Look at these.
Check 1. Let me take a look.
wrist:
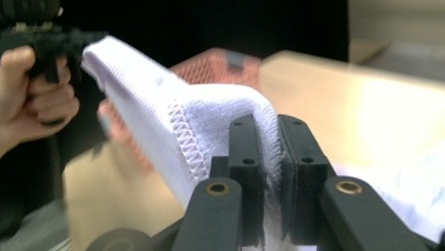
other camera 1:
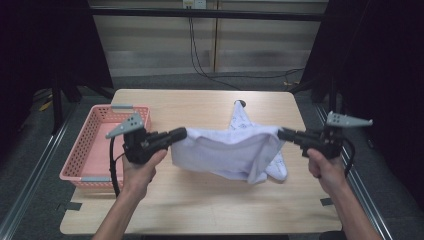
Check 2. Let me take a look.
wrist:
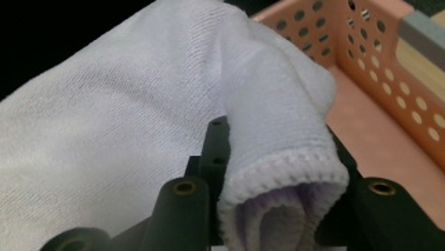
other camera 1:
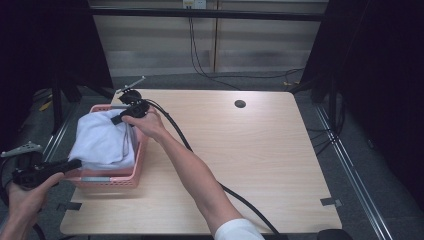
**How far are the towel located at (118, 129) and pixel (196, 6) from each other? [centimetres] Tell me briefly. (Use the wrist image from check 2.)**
Around 7.8cm, point to point.

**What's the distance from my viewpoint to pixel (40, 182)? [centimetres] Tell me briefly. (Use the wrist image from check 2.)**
14.7cm from the camera.

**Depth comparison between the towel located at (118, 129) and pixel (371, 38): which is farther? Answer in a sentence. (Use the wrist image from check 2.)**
It's pixel (371, 38).

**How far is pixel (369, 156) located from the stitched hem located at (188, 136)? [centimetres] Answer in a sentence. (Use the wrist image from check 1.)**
That's roughly 35.9cm.

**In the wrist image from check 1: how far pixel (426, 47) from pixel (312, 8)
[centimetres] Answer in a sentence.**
I'd say 57.7cm.

